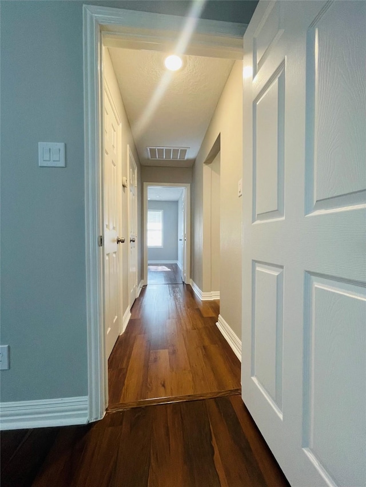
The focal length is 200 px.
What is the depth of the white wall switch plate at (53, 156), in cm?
92.5
